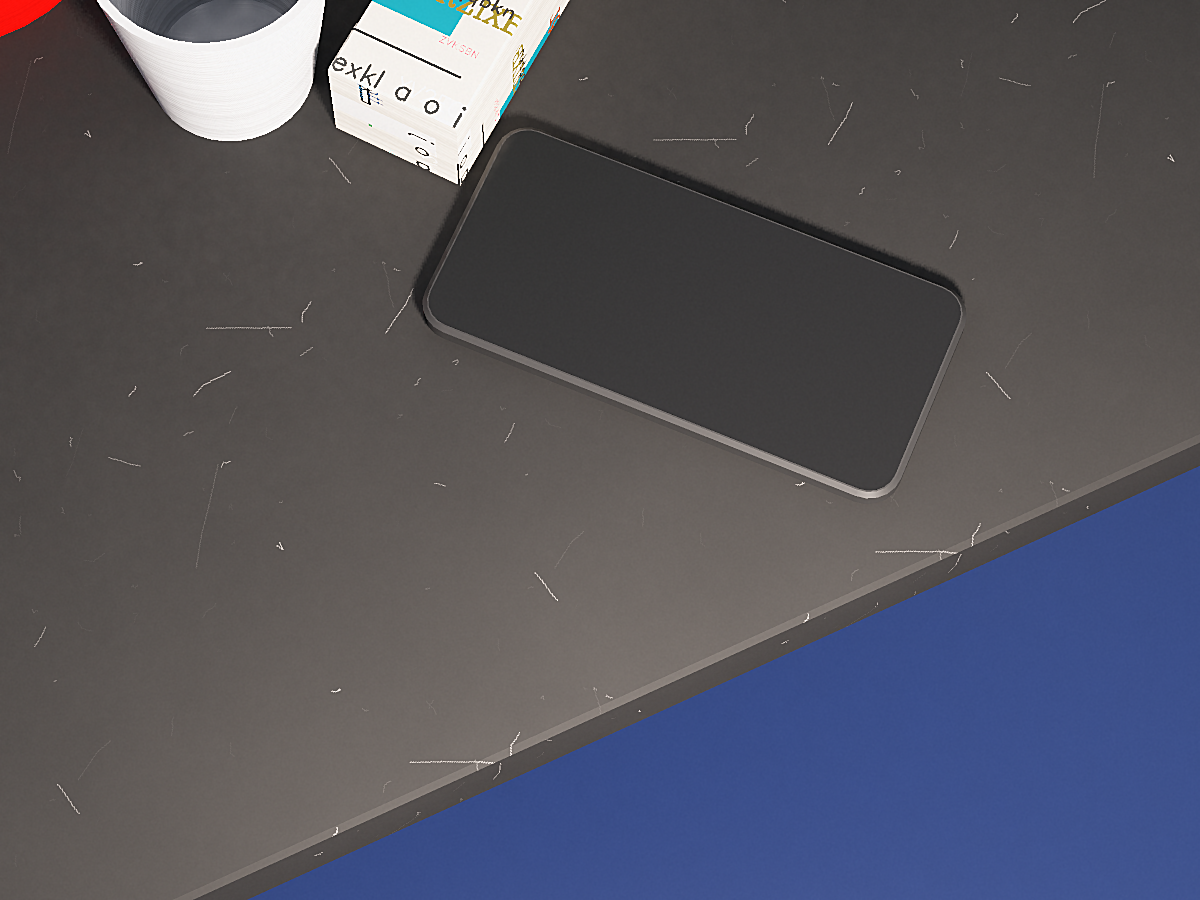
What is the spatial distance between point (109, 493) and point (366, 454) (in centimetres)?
8.0

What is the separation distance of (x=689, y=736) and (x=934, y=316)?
29.72 inches

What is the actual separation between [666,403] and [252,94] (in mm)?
161

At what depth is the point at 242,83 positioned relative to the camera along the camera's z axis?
0.961 m

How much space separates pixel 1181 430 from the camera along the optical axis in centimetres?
97.5

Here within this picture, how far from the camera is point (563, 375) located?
97.2 centimetres

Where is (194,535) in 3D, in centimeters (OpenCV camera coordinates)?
(-12.5, 2.6, 95.9)

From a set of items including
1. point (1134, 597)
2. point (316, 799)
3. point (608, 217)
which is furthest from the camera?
point (1134, 597)

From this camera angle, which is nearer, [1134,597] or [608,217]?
[608,217]

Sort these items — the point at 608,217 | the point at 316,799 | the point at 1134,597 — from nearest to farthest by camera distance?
1. the point at 316,799
2. the point at 608,217
3. the point at 1134,597

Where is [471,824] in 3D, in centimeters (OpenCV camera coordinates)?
(-6.9, 20.2, 168.6)

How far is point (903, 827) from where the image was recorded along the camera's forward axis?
66.48 inches

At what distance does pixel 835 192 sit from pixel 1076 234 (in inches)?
3.08

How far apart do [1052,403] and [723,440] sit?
10.5 centimetres

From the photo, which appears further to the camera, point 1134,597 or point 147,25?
point 1134,597

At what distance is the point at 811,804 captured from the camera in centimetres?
169.3

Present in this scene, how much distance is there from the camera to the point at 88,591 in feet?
3.122

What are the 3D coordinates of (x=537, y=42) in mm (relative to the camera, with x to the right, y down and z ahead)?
(-20, -132, 1014)

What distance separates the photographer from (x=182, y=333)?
0.984m

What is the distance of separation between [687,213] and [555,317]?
5.5cm

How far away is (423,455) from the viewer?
0.969 m

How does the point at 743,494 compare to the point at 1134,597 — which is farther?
the point at 1134,597

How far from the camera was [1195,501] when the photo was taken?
176.1cm
